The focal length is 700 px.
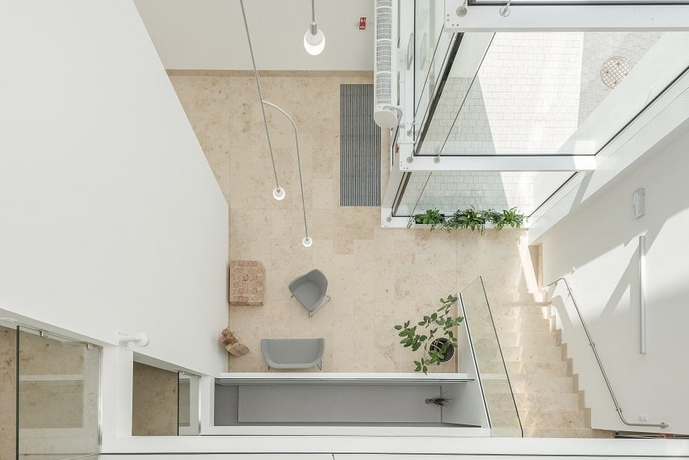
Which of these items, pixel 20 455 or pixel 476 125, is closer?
pixel 20 455

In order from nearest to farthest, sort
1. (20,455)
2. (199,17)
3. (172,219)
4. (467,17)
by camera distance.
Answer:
(20,455) → (467,17) → (172,219) → (199,17)

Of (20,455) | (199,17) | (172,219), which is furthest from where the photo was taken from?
(199,17)

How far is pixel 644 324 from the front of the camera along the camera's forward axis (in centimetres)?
603

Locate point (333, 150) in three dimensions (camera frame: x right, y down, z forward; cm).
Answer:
(-14, -108, 958)

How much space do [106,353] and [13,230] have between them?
137 centimetres

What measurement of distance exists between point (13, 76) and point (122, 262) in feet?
5.01

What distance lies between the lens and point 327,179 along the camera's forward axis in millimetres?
9520

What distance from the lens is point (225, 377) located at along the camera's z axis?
778 cm

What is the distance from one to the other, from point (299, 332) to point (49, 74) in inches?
259

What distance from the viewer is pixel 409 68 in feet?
19.4

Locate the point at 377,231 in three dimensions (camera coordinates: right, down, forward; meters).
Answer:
(0.45, 0.02, 9.41)

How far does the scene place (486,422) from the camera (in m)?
6.63

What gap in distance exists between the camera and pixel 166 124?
5.09m

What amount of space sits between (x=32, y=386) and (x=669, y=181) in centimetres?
496

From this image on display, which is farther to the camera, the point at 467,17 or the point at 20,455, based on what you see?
the point at 467,17

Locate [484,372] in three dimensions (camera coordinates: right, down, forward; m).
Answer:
(1.33, 1.35, 6.64)

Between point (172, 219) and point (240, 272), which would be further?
point (240, 272)

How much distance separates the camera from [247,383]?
322 inches

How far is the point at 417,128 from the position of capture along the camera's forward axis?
19.4ft

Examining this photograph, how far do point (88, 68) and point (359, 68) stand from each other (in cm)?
640

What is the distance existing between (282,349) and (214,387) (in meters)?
1.27

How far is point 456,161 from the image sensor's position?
21.2ft
